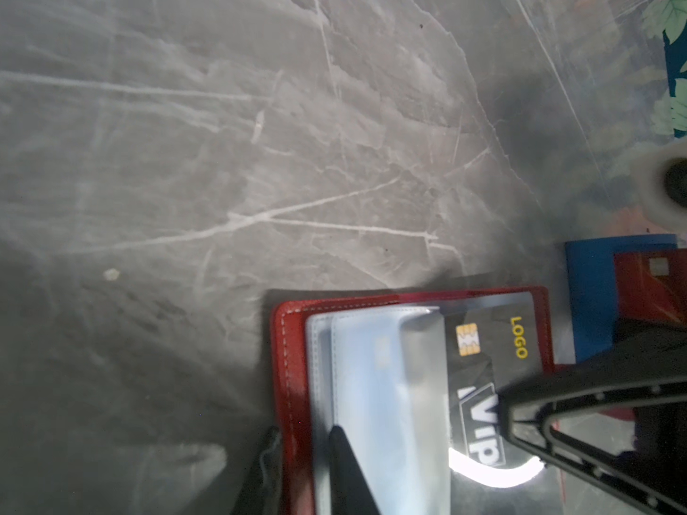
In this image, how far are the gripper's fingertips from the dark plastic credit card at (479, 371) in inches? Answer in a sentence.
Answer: Right now, the dark plastic credit card at (479, 371) is 2.8 inches from the gripper tips.
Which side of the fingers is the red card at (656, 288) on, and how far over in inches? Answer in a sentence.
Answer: The left/right displacement of the red card at (656, 288) relative to the tool tip is 8.4 inches to the right.
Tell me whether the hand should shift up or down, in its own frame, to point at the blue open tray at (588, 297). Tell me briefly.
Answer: Go down.
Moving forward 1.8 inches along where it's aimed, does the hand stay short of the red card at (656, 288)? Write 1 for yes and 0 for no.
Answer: 1
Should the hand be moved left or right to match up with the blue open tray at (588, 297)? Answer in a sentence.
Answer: For alignment with the blue open tray at (588, 297), the direction of travel is right.
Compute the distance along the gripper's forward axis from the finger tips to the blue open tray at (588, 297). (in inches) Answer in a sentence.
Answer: Moving straight along its axis, the tool tip reaches the level of the blue open tray at (588, 297) after 4.6 inches.
